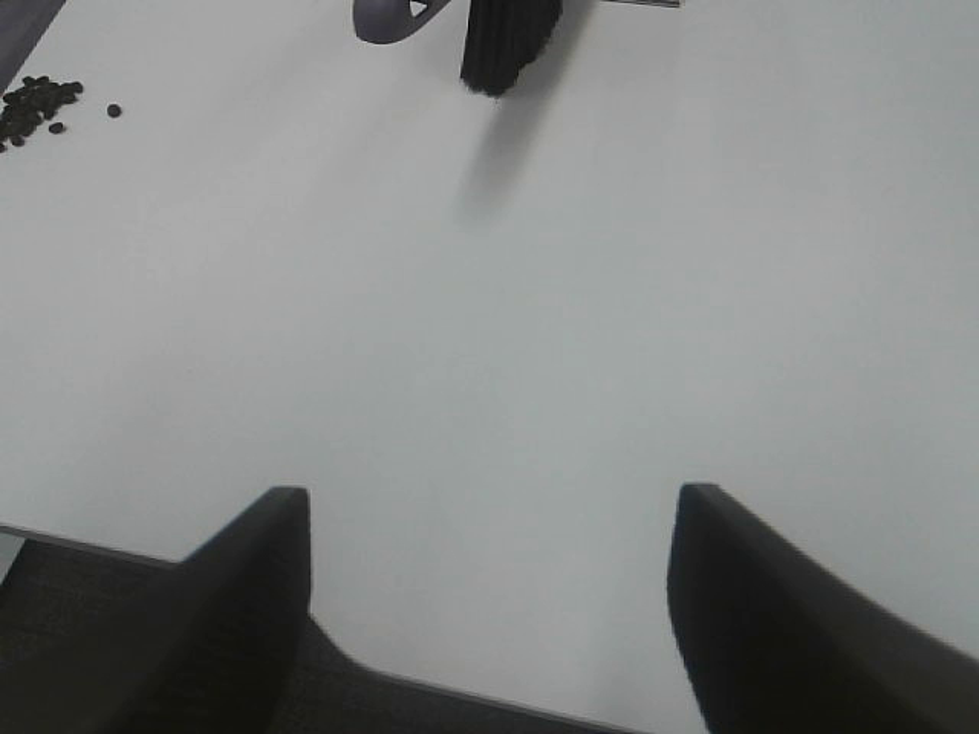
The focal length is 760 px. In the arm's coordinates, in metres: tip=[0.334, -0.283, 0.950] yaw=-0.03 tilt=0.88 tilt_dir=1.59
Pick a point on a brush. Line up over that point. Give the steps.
Brush: at (499, 35)
Where the gripper would land: (504, 687)
Error right in the picture ≈ 0.002 m
Error up in the picture ≈ 0.379 m
Picture right, in the arm's axes = (cos(yaw), sin(yaw)) = (cos(-0.03), sin(-0.03)) = (1.000, -0.030)
Picture up, in the arm's axes = (-sin(yaw), cos(yaw)) = (0.030, 1.000)
Move = error right × picture right + error up × picture up = 0.002 × (1.000, -0.030) + 0.379 × (0.030, 1.000) = (0.013, 0.379) m
Target = tip + move = (0.334, -0.283) + (0.013, 0.379) = (0.347, 0.096) m
Length of the move = √(0.013² + 0.379²) = 0.379 m
Lined up to begin with (within 0.02 m)? 0.379 ≥ 0.02, so no
